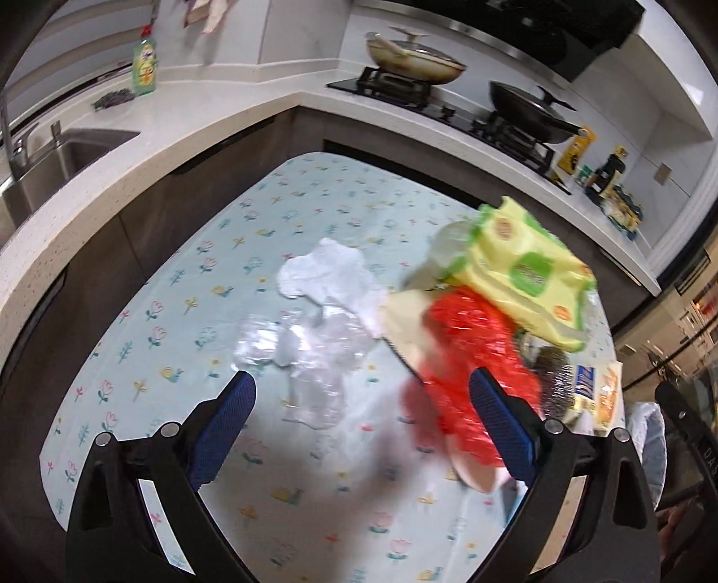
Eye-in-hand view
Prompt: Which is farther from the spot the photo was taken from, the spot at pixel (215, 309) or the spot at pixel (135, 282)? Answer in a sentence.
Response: Between the spot at pixel (135, 282) and the spot at pixel (215, 309), the one that lies farther from the camera is the spot at pixel (135, 282).

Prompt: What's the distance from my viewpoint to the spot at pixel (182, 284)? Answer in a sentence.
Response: Looking through the camera, the spot at pixel (182, 284) is about 24.3 centimeters away.

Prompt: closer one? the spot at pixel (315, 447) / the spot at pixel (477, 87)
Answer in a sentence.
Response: Comparing the spot at pixel (315, 447) and the spot at pixel (477, 87), the smaller distance from the camera belongs to the spot at pixel (315, 447).

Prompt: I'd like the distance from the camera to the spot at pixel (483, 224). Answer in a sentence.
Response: The depth at the spot at pixel (483, 224) is 20.3 centimeters.

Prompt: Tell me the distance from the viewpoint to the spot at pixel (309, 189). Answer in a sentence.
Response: The depth of the spot at pixel (309, 189) is 39.1 centimeters.

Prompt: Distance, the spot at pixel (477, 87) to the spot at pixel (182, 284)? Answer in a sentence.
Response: Measured in 3D, the distance from the spot at pixel (477, 87) to the spot at pixel (182, 284) is 118.3 centimeters.

